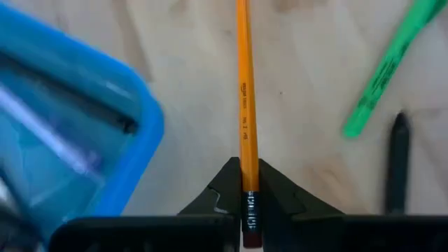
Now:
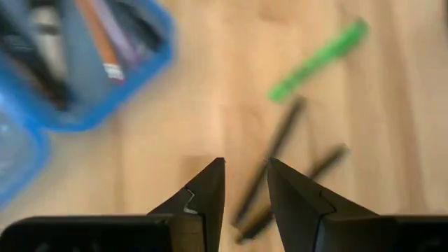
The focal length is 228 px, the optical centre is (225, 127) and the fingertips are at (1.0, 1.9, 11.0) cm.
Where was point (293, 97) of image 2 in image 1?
[383, 117]
